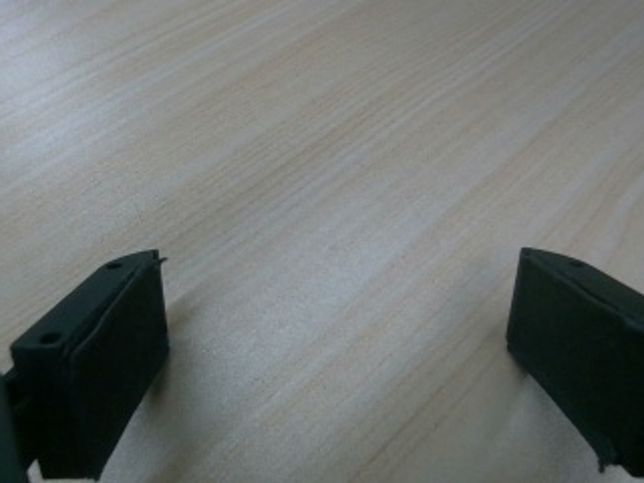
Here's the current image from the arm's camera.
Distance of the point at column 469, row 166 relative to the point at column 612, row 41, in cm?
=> roughly 8.5 centimetres
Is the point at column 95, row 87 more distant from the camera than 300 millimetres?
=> nope
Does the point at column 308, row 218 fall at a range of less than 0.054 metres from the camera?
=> nope
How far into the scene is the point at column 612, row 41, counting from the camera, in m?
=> roughly 0.163 metres
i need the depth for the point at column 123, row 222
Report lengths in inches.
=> roughly 4.6 inches
